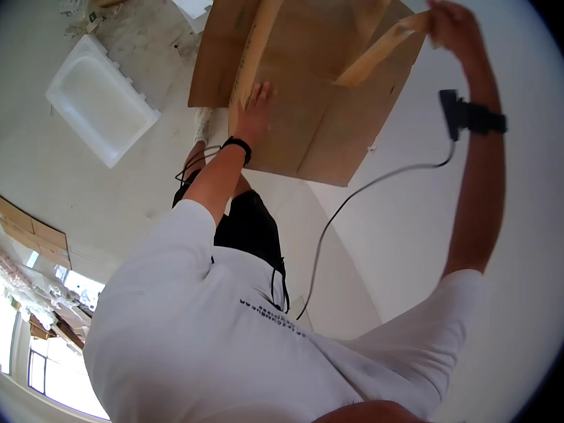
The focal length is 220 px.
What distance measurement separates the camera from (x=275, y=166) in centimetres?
71.6

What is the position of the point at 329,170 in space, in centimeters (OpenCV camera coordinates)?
(17.9, -15.3, 79.3)

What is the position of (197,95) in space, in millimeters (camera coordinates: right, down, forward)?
(-402, -559, 882)

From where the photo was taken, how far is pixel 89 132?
772mm

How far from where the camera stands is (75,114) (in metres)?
0.688

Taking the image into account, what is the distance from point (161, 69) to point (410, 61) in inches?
45.58

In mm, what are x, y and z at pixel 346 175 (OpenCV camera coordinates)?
(256, -140, 830)

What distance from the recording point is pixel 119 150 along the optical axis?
0.941m

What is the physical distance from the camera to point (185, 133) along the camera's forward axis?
42.34 inches

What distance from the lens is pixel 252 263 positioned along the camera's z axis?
53.7 centimetres

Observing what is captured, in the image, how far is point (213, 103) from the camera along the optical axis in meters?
0.980

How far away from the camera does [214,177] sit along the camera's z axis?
1.195 ft

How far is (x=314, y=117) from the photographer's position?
62.8 cm

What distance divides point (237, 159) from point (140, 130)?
92.2 centimetres

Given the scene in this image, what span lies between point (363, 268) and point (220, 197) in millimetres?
804
